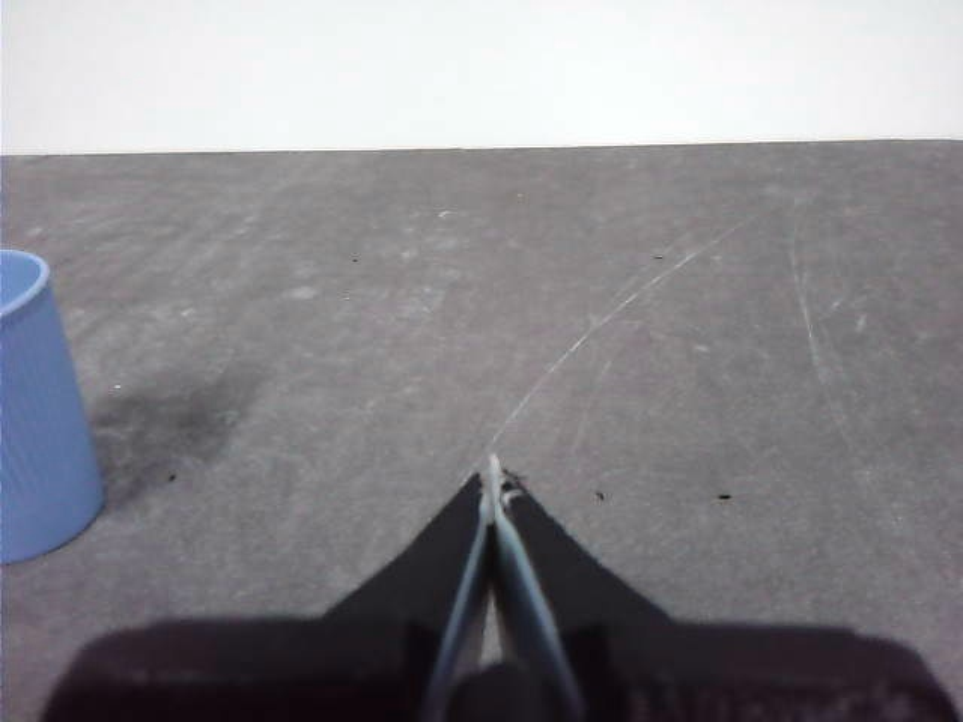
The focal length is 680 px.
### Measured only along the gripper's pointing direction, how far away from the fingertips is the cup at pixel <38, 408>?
Still 11.4 centimetres.

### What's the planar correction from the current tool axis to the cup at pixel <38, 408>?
You'd move 16.8 centimetres to the left and 3.6 centimetres down.

